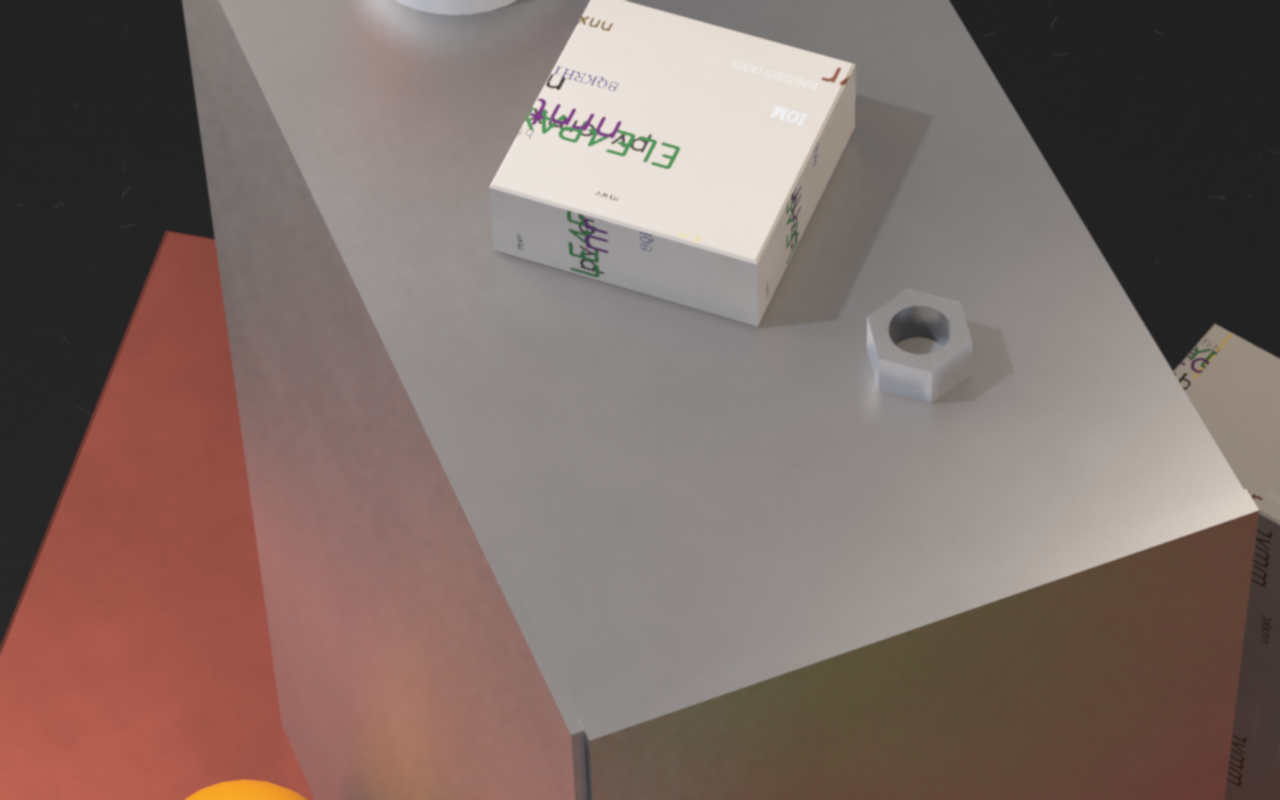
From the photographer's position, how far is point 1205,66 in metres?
2.978

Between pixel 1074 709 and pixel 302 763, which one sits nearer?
pixel 1074 709

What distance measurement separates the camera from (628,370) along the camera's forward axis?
1377mm

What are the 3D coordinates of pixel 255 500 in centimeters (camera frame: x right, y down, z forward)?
(-12.9, 3.4, 171.2)

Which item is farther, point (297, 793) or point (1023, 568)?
point (297, 793)

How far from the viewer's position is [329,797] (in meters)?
1.768

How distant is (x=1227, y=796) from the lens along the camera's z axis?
5.719 feet

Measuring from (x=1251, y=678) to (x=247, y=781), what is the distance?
0.344 m

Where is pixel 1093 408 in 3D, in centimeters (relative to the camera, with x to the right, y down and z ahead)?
(12.2, 0.2, 136.5)

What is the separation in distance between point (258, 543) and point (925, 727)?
433 mm

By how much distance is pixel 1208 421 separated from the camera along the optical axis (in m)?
1.641

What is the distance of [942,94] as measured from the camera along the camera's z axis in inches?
56.54

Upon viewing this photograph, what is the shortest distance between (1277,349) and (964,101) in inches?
56.55

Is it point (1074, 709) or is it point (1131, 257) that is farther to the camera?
point (1131, 257)

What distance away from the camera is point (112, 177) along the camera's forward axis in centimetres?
294.4

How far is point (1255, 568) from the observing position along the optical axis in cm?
164.0

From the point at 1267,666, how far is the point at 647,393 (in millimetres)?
375

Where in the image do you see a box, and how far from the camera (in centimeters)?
[674, 158], 138.7 centimeters
